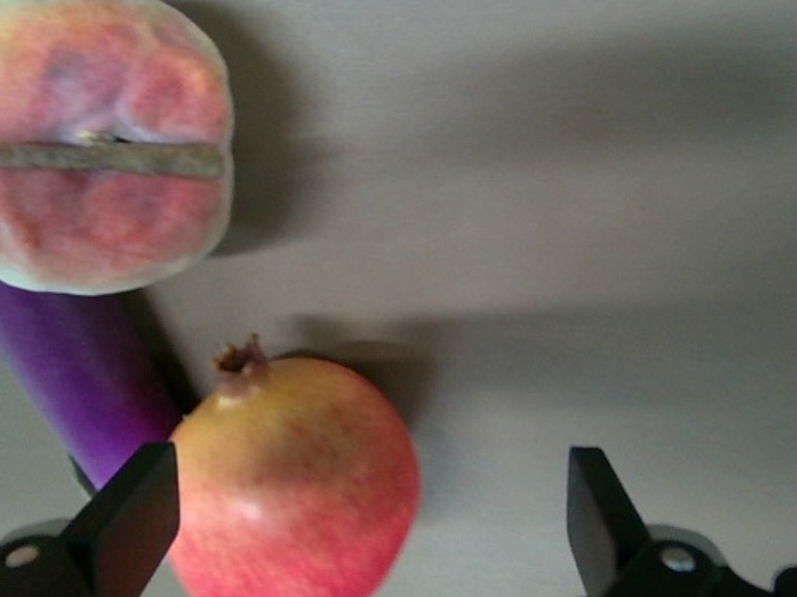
### To put the peach at (72,119) dead centre, is aiming the camera a bit more to the left the correct fix?
Yes.

### Which side of the image centre is crowded by the peach at (72,119), right or left?
Left.

